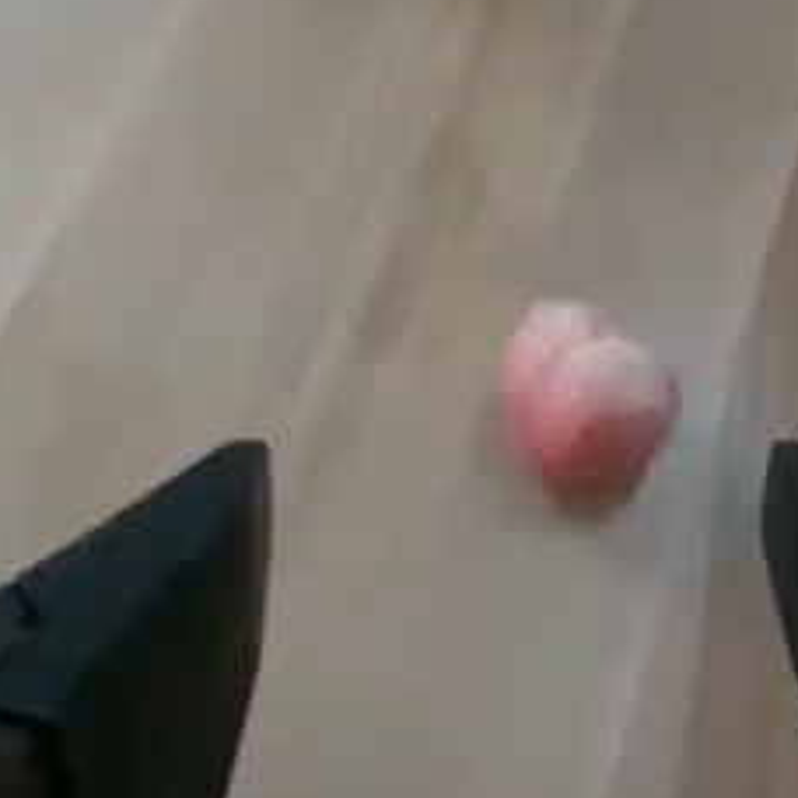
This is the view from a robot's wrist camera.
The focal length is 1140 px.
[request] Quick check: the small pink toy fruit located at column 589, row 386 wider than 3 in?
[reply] No.
